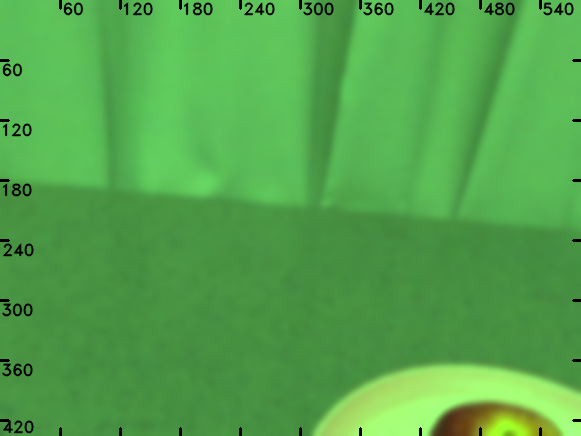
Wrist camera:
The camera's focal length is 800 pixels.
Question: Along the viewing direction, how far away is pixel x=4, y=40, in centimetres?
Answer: 69.4 cm or so.

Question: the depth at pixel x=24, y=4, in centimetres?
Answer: 67.7 cm.

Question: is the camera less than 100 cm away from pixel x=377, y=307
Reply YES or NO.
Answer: YES

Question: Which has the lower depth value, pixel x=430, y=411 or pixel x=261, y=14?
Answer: Closer: pixel x=430, y=411

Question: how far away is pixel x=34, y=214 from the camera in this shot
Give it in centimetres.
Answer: It's about 70.4 cm away.

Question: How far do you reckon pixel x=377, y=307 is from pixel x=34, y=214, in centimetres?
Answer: Close to 31.7 cm.

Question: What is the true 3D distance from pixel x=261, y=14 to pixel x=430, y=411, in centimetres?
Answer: About 35.4 cm, straight-line.

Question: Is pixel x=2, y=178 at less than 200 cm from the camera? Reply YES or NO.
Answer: YES

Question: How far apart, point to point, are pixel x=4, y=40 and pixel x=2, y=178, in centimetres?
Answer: Somewhere around 13.7 cm.

